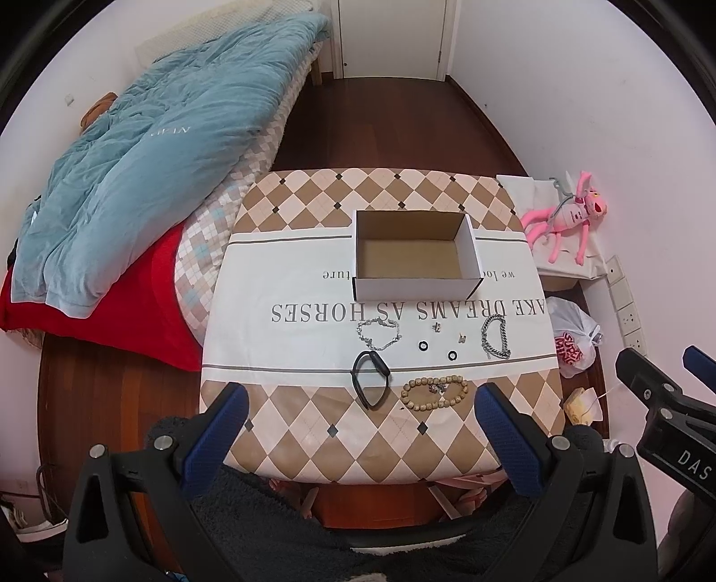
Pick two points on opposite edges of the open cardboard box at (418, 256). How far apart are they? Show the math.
Physical span ~ 14.0 cm
Edge pixels: (418, 210), (418, 301)
Span in pixels = 301 - 210 = 91 px
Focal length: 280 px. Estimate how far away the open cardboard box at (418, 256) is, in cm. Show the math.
Distance from the camera = focal length * physical span / span in pixels = 280 * 14.0 / 91 = 43.1 cm
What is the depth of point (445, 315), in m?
0.40
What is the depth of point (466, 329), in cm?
39.2
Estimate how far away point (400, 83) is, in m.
1.65
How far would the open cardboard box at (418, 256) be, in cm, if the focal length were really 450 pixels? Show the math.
Distance from the camera = focal length * physical span / span in pixels = 450 * 14.0 / 91 = 69.2 cm
